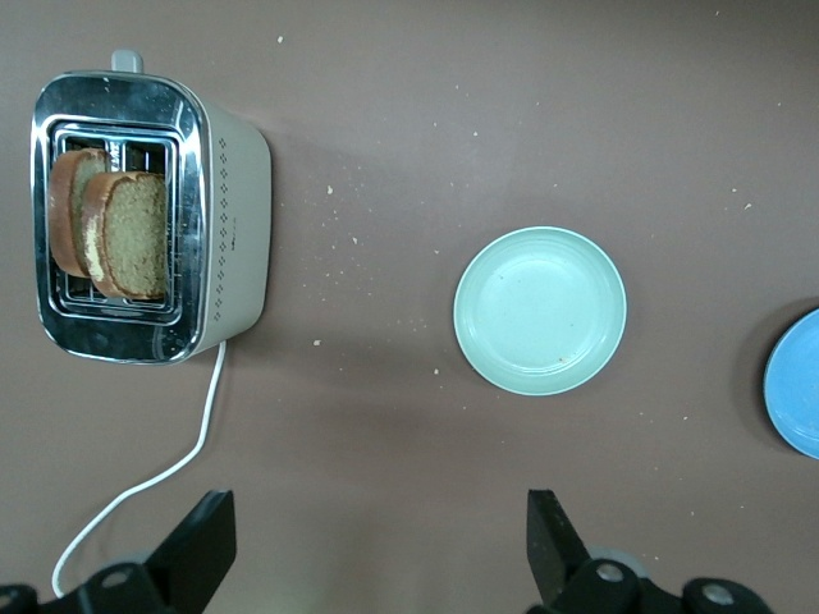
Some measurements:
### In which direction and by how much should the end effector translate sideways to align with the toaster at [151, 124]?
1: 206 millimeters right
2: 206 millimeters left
2

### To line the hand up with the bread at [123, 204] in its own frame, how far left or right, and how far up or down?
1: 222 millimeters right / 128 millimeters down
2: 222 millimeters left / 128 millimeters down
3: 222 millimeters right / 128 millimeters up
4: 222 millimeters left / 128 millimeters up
4

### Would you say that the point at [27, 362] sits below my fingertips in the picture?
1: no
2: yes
1

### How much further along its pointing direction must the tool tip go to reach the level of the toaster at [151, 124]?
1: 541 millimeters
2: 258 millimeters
2

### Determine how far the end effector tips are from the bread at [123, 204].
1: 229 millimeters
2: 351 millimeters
2

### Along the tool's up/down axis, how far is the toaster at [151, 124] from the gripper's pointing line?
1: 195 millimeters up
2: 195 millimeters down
1

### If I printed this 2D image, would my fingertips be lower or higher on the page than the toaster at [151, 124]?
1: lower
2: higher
1

